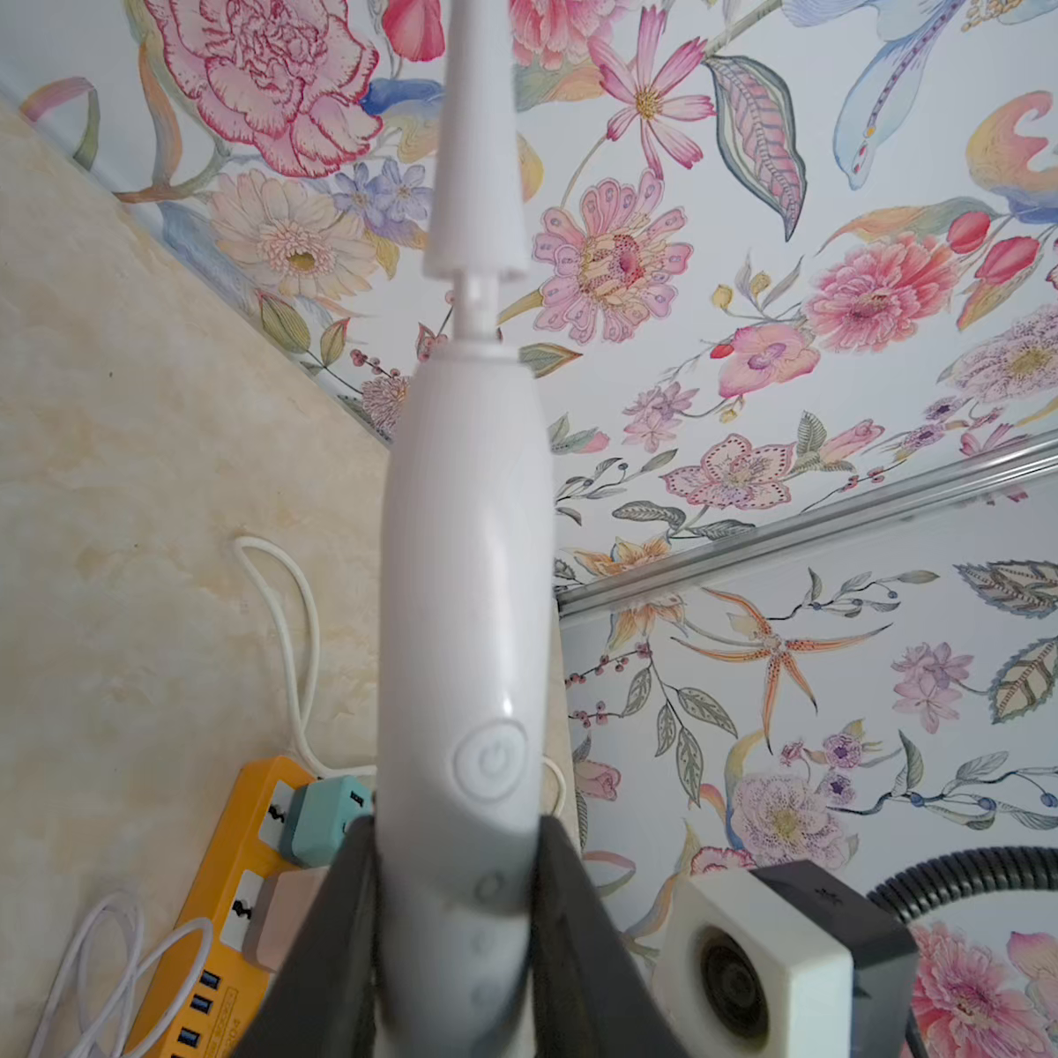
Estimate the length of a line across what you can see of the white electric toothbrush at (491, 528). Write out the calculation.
True span ≈ 2.0 cm
Endpoints: (383, 526), (552, 530)
Span in the image = sqrt((552 - 383)^2 + (530 - 526)^2) = 169 px
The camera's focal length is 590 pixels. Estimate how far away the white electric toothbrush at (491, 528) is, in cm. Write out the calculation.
Distance = focal length * true span / span in the image = 590 * 2.0 / 169 = 7.0 cm
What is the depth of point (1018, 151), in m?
0.457
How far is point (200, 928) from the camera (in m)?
0.315
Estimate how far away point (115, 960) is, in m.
0.297
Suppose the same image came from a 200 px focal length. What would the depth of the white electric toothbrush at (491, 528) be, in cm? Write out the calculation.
Distance = focal length * true span / span in the image = 200 * 2.0 / 169 = 2.4 cm
